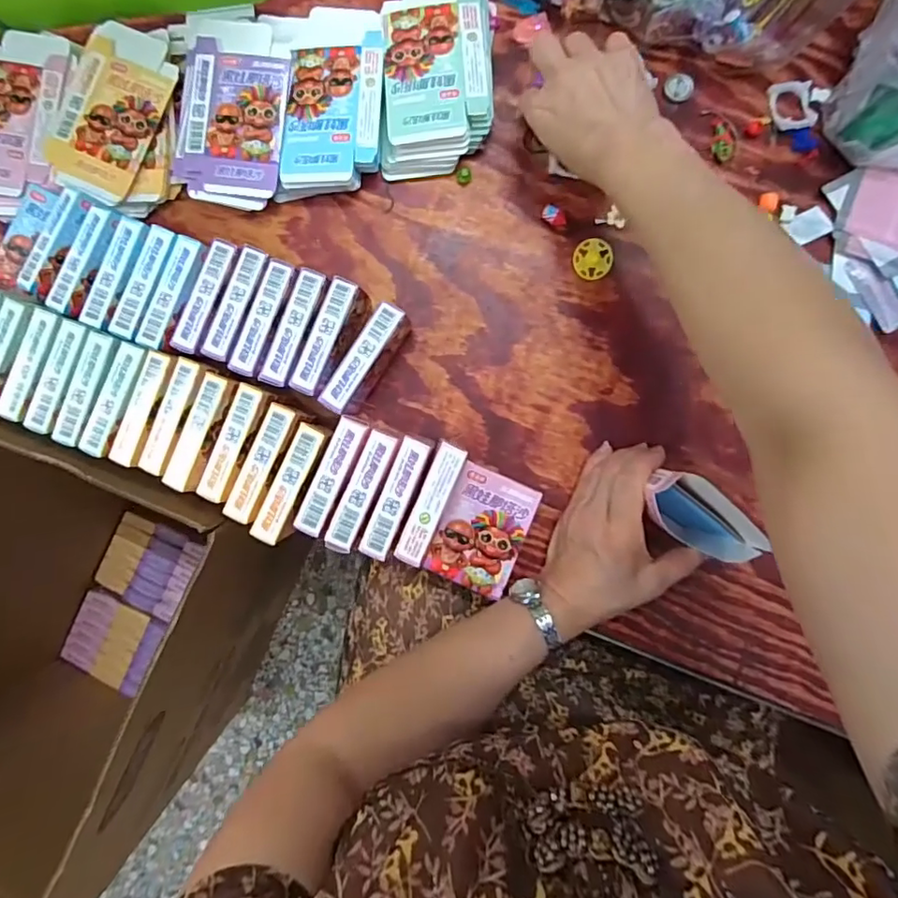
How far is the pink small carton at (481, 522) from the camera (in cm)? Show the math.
Endpoints: (506, 478), (459, 585)
Actual span ≈ 9.6 cm
Apparent span = √((506 − 459)² + (585 − 478)²) = 117 px
Focal length ≈ 550 px
Distance = focal length × actual span / apparent span = 550 × 9.6 / 117 = 45.1 cm
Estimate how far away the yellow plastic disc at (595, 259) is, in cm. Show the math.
Endpoints: (593, 237), (592, 282)
Actual span ≈ 3.8 cm
Apparent span = √((593 − 592)² + (282 − 237)²) = 45 px
Distance = focal length × actual span / apparent span = 550 × 3.8 / 45 = 46.4 cm
